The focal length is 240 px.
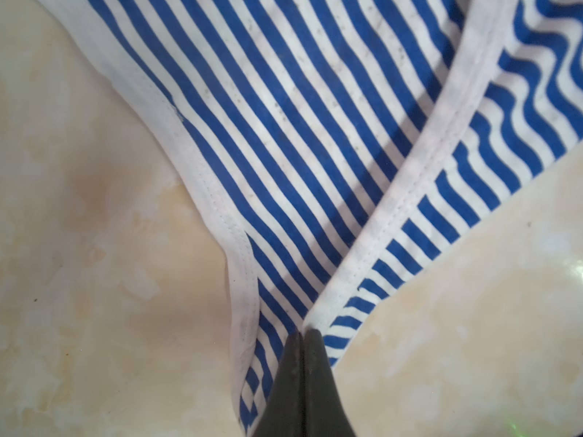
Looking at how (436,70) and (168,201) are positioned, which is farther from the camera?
(168,201)

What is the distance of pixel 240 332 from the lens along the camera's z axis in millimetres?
122

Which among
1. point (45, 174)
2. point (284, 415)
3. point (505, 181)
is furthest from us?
point (45, 174)

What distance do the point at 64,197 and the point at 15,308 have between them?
0.218 ft

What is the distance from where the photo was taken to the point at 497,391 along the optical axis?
0.12 metres

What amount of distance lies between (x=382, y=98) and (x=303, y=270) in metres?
0.07

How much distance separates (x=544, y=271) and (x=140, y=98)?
0.19m

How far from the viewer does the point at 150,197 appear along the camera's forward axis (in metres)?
0.11

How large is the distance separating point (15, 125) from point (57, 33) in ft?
0.14

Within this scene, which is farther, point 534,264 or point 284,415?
point 534,264

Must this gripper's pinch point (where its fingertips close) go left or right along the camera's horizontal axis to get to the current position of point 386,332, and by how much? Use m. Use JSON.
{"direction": "right", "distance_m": 0.044}

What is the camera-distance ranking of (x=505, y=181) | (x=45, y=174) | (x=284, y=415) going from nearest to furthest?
(x=284, y=415) < (x=505, y=181) < (x=45, y=174)

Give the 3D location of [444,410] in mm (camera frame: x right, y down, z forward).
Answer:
(80, 93, 128)

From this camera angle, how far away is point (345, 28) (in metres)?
0.08

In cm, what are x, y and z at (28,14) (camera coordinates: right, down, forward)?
(-10.4, -7.5, 9.8)

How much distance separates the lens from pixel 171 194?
11.1 cm

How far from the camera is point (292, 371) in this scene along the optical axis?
7.3 centimetres

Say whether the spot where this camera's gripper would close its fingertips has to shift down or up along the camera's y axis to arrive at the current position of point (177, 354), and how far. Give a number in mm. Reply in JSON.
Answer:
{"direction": "down", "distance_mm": 19}

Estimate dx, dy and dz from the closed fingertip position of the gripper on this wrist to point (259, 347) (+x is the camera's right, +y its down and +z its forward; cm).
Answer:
(-1.8, 1.2, 2.7)

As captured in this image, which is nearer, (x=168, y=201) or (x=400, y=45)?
(x=400, y=45)

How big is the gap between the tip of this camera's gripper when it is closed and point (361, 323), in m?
0.04

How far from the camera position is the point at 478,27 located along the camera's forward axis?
0.07 meters

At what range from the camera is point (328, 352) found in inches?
4.66

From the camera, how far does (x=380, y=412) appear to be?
0.431ft

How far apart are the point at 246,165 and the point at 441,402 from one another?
0.486ft

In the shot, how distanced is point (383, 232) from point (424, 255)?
0.079 feet

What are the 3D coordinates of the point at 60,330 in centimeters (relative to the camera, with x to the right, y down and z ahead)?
(-11.9, 5.4, 13.4)
